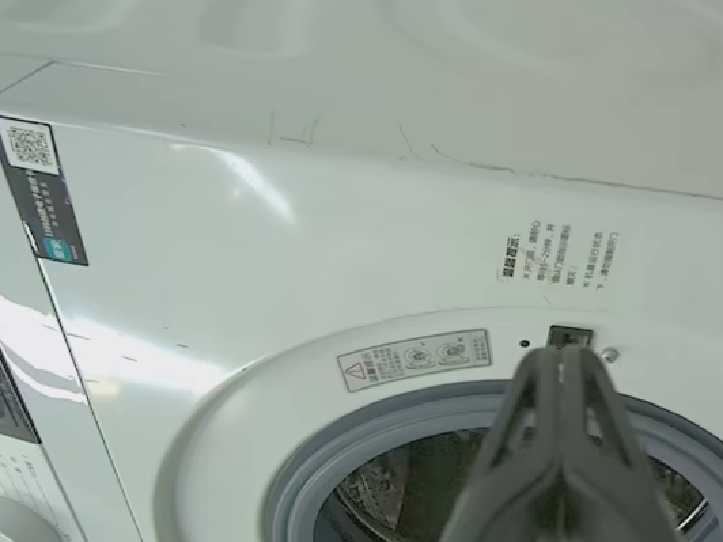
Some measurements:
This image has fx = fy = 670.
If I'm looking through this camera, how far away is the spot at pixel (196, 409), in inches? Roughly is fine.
15

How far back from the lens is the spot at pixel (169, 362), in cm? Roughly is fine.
37

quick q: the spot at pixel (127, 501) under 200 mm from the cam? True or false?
false

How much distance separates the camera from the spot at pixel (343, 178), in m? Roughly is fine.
0.29

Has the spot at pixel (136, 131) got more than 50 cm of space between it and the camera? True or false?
false

